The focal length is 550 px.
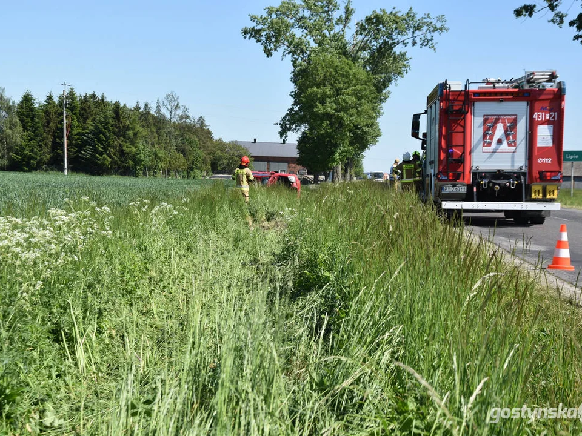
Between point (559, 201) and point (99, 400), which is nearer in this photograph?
point (99, 400)

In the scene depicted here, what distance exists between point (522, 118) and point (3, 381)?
44.3 ft

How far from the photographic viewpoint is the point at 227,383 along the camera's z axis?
233 cm

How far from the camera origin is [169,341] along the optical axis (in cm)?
418

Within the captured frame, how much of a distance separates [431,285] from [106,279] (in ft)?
9.47

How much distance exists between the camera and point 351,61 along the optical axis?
4611 centimetres

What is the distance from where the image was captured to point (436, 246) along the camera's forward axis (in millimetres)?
4574

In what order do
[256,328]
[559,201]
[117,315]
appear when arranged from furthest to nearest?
[559,201] → [117,315] → [256,328]

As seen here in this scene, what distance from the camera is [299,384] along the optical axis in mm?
3106

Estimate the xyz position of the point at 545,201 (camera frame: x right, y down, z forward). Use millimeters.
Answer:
(6420, -405, 14006)

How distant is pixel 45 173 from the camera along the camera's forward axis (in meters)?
68.4

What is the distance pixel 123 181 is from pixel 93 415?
117 feet

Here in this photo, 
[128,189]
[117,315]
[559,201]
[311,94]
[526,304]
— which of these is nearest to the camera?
[526,304]

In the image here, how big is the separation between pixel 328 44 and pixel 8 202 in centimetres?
3956

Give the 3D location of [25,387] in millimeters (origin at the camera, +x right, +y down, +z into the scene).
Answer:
(-1557, 998, 3236)

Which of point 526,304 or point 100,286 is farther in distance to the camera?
point 100,286

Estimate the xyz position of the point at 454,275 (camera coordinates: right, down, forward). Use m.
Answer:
(1.11, 0.39, 3.76)

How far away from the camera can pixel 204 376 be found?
283 centimetres

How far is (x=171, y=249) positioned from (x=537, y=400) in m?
5.63

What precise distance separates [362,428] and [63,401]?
1.92 meters

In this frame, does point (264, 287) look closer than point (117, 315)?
Yes

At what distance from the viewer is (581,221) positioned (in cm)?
1677

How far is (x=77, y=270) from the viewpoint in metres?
4.93
